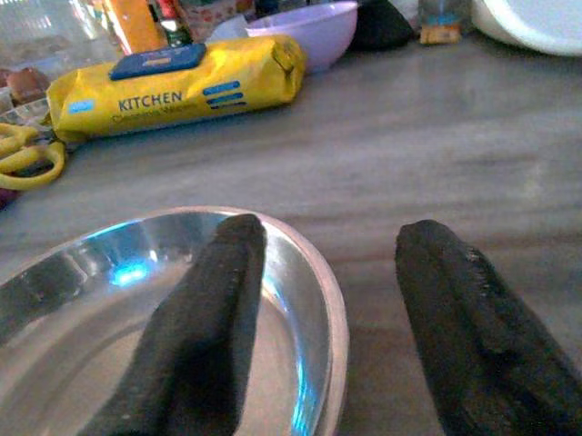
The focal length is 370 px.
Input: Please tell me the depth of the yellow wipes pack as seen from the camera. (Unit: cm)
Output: 32.7
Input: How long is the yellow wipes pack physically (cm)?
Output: 24.6
